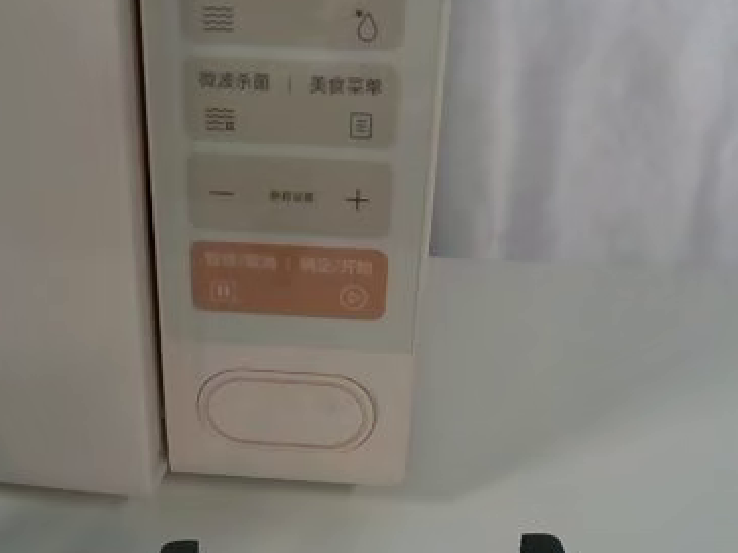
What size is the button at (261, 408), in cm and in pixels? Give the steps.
True size: about 5.7 cm
Opposite edges: (199, 404), (374, 417)
Size in pixels = sqrt((374 - 199)^2 + (417 - 404)^2) = 175 px
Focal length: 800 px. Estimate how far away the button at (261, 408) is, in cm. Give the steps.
Depth = focal length * true size / size in pixels = 800 * 5.7 / 175 = 26.1 cm
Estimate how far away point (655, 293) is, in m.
0.457
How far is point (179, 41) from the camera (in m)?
0.212
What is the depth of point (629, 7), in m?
0.498
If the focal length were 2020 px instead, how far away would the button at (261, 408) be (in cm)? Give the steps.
Depth = focal length * true size / size in pixels = 2020 * 5.7 / 175 = 65.8 cm
